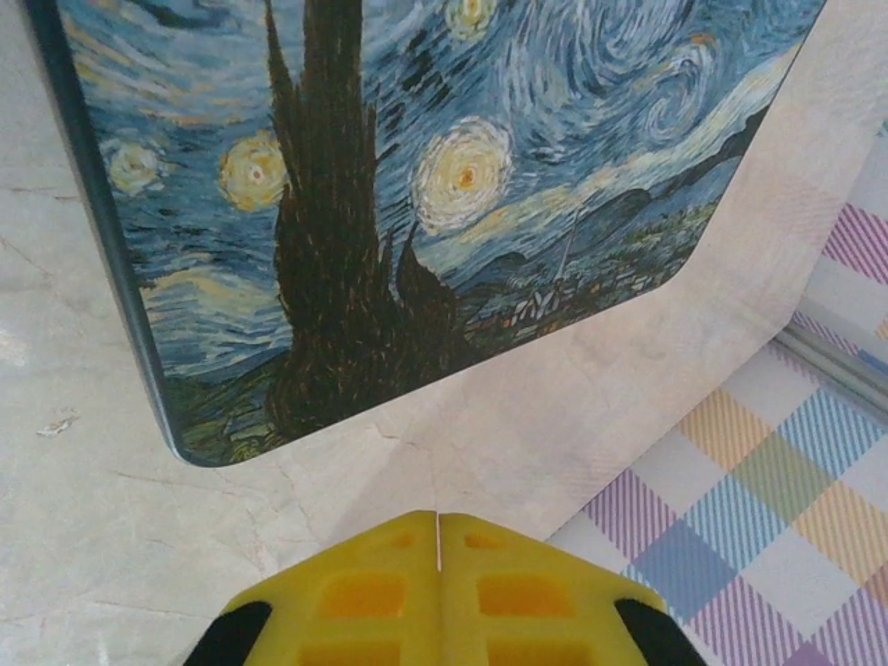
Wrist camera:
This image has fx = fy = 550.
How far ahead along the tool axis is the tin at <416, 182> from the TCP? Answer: 3 centimetres.
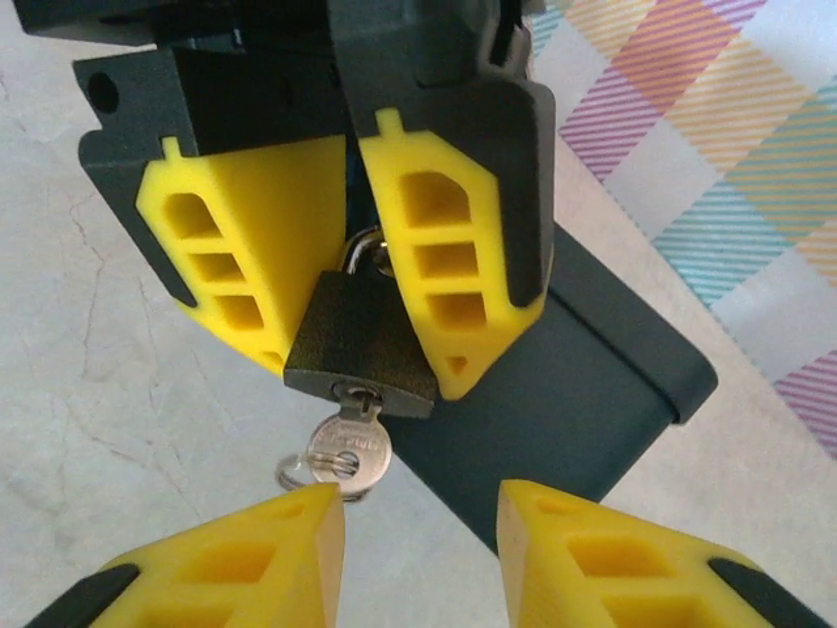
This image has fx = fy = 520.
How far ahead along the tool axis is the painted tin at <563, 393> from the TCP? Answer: 4 centimetres.
